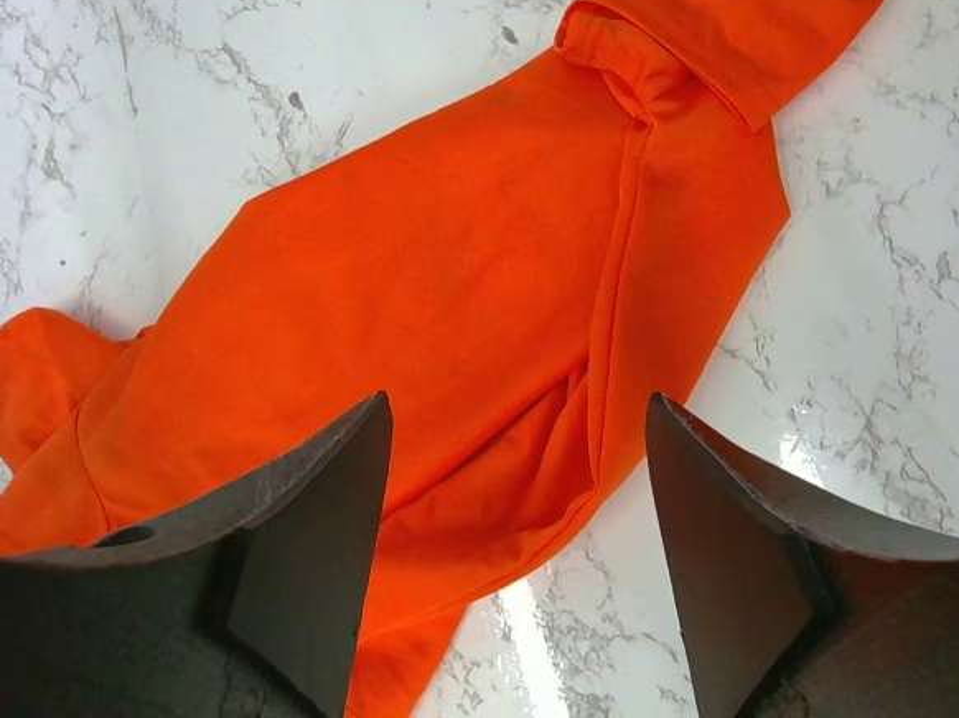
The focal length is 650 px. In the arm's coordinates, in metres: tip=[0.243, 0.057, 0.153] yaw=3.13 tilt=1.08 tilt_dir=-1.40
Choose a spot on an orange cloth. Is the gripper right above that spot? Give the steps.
Orange cloth: at (533, 261)
Going straight down, the gripper lands at: (604, 426)
Error right in the image: about -0.034 m
Error up in the image: about 0.074 m
Image right, in the arm's axes = (cos(yaw), sin(yaw)) = (cos(3.13), sin(3.13)) = (-1.000, 0.012)
Image up, in the arm's axes = (-sin(yaw), cos(yaw)) = (-0.012, -1.000)
Move = error right * image right + error up * image up = -0.034 * (-1.000, 0.012) + 0.074 * (-0.012, -1.000) = (0.033, -0.074) m
Target = tip + move = (0.243, 0.057) + (0.033, -0.074) = (0.276, -0.017) m
Length of the move = sqrt(0.033^2 + (-0.074)^2) = 0.081 m
Lined up (within 0.02 m)? 0.081 >= 0.02, so no
